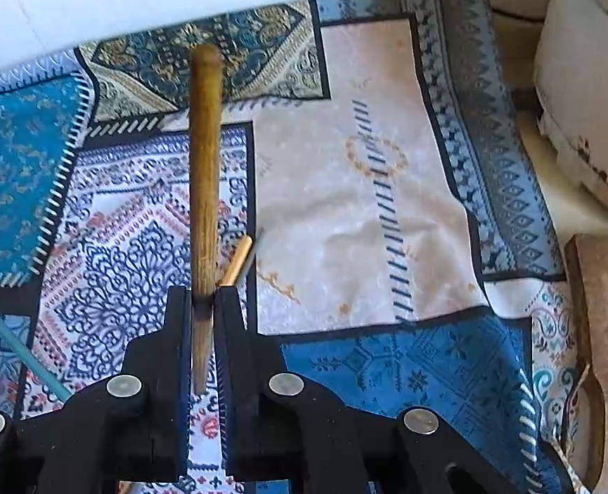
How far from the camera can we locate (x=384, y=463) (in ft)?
0.241

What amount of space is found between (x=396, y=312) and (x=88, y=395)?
24.1 cm

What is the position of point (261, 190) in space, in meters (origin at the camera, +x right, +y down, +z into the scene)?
(-0.033, -0.044, 0.337)

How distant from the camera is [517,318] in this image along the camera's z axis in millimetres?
279

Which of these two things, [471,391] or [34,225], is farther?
[34,225]

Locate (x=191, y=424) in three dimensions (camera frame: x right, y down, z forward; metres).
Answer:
(-0.065, 0.115, 0.254)

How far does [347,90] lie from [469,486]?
37.5 centimetres

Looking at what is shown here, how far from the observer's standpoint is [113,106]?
394mm

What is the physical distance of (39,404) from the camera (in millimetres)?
254

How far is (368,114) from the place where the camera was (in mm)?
373

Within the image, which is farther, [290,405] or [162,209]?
[162,209]

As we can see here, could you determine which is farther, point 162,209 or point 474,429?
point 162,209

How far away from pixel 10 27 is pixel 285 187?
0.331 meters

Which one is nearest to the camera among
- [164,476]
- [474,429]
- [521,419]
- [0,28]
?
[164,476]

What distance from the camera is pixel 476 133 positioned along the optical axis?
0.362 metres

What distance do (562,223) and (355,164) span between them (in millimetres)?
186

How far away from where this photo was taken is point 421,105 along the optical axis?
37.7 cm

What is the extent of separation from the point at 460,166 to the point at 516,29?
170 millimetres

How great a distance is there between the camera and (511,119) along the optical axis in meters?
0.356

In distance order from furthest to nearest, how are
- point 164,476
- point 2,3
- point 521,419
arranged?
1. point 2,3
2. point 521,419
3. point 164,476

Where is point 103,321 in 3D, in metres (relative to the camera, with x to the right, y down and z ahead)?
(-0.141, 0.057, 0.286)

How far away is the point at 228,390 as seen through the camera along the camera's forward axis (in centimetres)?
8.3

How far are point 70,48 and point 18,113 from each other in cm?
10.7
